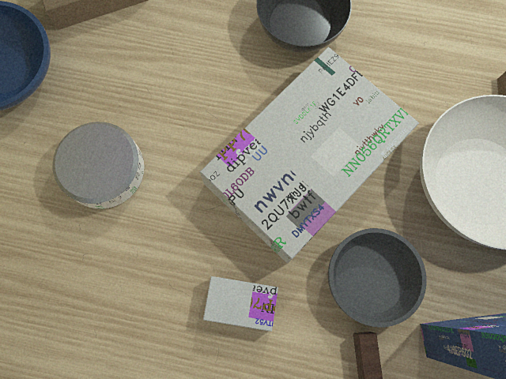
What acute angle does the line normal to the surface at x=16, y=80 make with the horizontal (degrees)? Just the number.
90
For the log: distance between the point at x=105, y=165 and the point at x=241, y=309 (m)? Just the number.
0.192
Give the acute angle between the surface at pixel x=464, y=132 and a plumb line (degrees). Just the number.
50
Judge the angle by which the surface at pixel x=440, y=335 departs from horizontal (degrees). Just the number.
90
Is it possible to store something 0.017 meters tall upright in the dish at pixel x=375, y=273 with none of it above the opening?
Yes.
